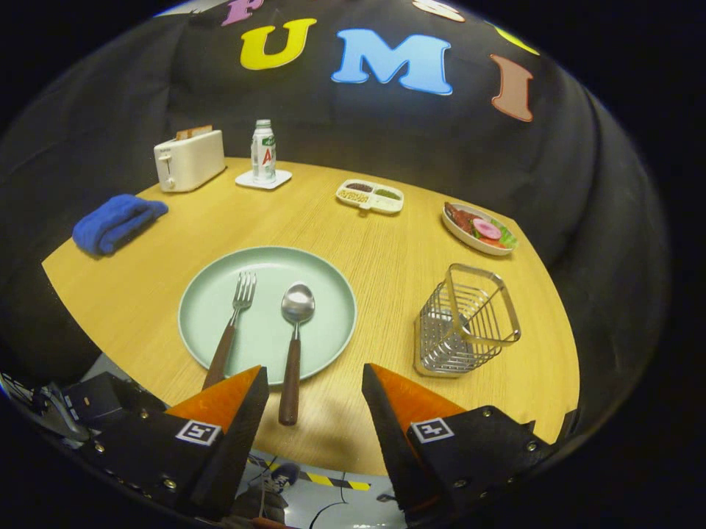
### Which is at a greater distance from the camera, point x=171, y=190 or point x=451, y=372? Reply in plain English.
Point x=171, y=190 is farther.

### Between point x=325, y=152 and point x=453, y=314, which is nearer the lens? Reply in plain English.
Point x=453, y=314 sits closer.

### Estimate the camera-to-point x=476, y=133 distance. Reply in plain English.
The depth is 20.6 inches.

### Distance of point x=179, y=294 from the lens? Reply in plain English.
I'd estimate 10.2 inches.

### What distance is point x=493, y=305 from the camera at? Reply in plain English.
Close to 13.2 inches.

